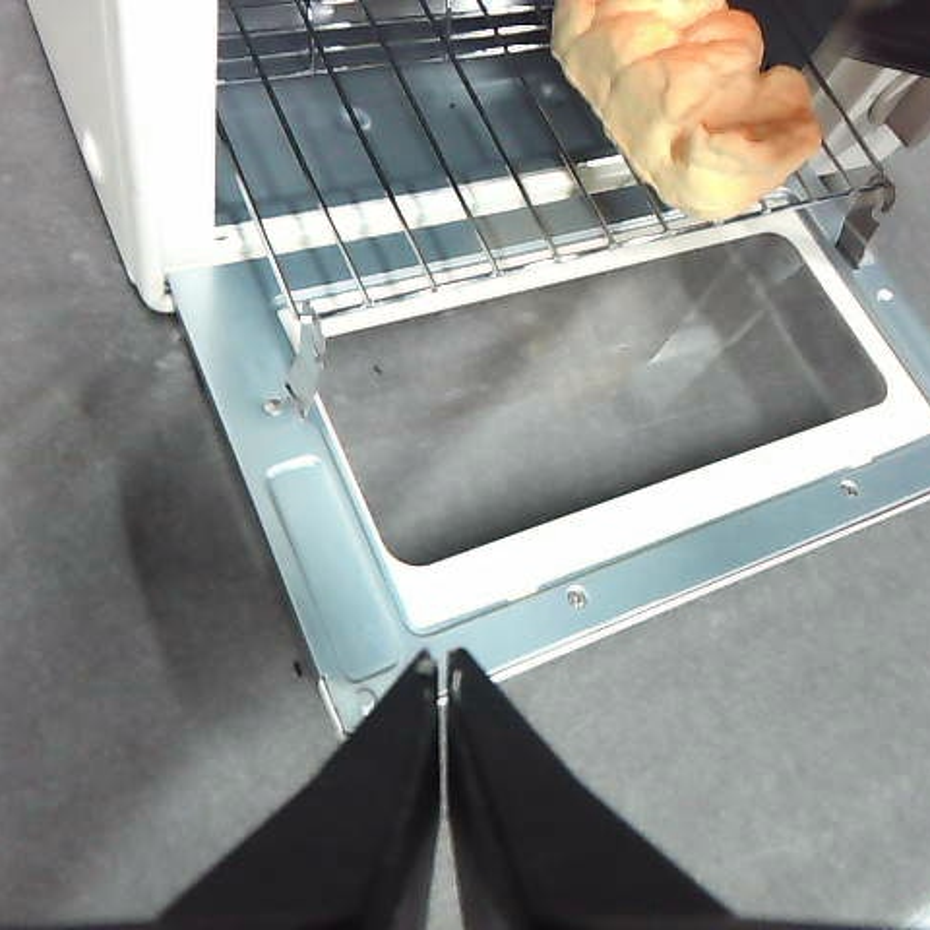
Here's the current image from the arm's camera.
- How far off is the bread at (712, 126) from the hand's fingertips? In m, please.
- 0.244 m
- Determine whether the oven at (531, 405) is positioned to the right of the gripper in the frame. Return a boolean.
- true
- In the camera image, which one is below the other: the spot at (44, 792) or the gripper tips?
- the spot at (44, 792)
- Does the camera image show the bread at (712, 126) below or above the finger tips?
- above
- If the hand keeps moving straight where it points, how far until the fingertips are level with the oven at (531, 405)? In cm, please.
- 23.5 cm
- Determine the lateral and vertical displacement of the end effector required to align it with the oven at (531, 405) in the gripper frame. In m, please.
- 0.034 m right, 0.030 m down
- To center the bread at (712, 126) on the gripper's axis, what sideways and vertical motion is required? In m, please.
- 0.089 m right, 0.074 m up
